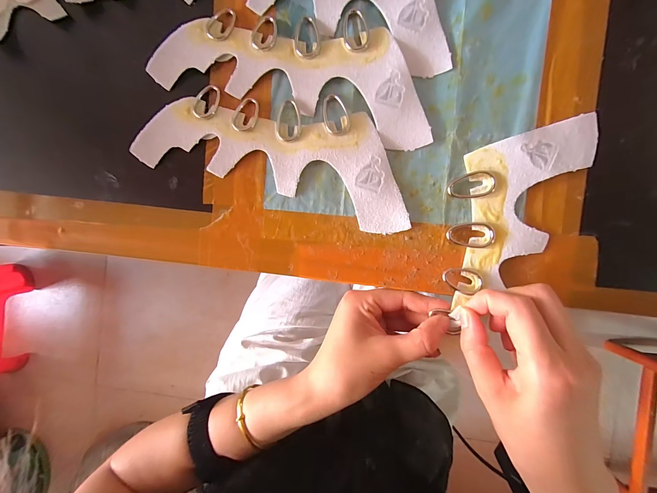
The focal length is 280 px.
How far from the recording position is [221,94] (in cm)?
22.6

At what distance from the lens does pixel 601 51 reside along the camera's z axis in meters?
0.208

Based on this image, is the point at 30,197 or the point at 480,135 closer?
the point at 480,135

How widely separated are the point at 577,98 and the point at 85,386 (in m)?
1.471

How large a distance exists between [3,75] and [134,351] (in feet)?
3.446

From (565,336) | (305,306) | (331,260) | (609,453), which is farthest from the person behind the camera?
(609,453)

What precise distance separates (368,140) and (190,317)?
3.593 feet

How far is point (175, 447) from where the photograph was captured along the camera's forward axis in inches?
9.41

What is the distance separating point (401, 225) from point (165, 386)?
1.163 metres

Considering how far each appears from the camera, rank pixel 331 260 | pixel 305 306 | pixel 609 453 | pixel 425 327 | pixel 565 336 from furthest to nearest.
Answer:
pixel 609 453 > pixel 305 306 > pixel 331 260 > pixel 425 327 > pixel 565 336

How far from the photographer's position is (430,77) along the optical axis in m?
0.217

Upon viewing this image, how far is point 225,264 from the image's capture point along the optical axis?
0.768 feet

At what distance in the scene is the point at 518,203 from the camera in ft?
0.704

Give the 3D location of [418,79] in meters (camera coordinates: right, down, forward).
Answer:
(0.070, -0.129, 0.217)

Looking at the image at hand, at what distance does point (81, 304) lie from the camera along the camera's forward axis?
3.380 ft

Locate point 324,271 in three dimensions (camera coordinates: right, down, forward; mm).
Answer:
(-3, 20, 227)

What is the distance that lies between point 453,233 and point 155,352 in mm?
1174

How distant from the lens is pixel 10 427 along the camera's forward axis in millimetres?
1008

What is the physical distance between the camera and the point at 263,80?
224mm

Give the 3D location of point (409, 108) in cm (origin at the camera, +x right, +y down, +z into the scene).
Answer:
(6.2, -10.5, 21.5)

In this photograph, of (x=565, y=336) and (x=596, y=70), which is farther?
(x=596, y=70)

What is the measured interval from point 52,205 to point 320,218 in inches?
9.07
